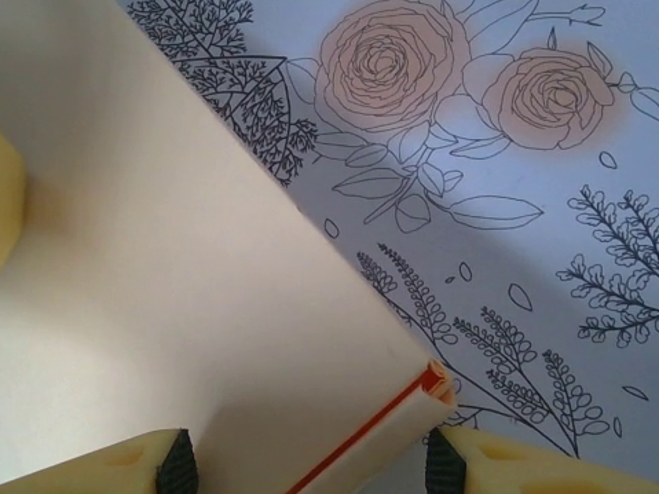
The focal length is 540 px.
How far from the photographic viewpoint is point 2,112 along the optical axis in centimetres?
12.4

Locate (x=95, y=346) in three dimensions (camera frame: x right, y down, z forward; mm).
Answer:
(-48, 20, 108)

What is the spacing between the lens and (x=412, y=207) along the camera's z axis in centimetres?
13.3

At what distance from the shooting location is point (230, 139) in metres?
0.108

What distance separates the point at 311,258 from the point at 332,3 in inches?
3.49

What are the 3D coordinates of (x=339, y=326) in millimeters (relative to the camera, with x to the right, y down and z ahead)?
(2, 14, 95)

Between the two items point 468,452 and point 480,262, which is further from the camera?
point 480,262

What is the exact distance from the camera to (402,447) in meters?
0.091

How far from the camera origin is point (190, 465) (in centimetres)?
9.0

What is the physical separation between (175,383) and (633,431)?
9.3cm

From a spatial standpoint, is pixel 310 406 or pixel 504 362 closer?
pixel 310 406

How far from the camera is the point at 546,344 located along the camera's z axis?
0.391ft

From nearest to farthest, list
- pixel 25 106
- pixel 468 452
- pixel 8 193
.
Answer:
pixel 468 452, pixel 8 193, pixel 25 106

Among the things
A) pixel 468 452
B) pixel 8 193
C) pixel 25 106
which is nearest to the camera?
pixel 468 452

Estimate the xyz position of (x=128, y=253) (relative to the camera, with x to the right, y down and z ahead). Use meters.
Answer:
(-0.041, 0.001, 0.109)

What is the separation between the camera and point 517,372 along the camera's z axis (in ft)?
0.393

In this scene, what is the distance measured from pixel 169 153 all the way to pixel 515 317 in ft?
0.274

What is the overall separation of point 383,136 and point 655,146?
6.2 cm

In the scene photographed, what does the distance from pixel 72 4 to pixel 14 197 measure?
0.051 m

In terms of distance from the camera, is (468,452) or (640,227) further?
(640,227)

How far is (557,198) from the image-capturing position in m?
0.125

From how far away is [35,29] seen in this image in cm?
12.6

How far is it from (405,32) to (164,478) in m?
0.121
